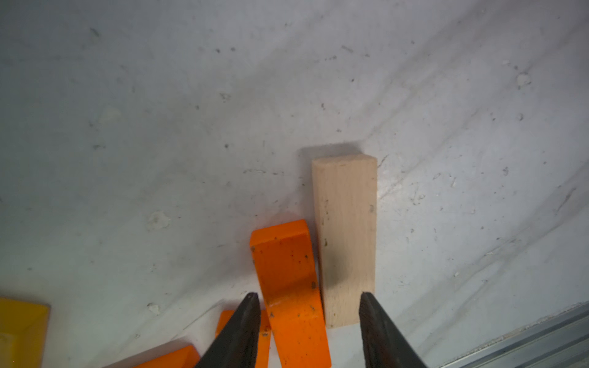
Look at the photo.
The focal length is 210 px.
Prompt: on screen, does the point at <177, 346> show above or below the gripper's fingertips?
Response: The point at <177, 346> appears below the gripper's fingertips in the photo.

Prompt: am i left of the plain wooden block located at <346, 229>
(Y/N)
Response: Y

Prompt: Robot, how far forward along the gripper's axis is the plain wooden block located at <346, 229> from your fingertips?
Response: Roughly 2 cm.

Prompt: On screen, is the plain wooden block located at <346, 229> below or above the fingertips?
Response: The plain wooden block located at <346, 229> appears above the fingertips in the picture.

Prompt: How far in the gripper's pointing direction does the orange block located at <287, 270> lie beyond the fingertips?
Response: 1 cm along the approach axis.

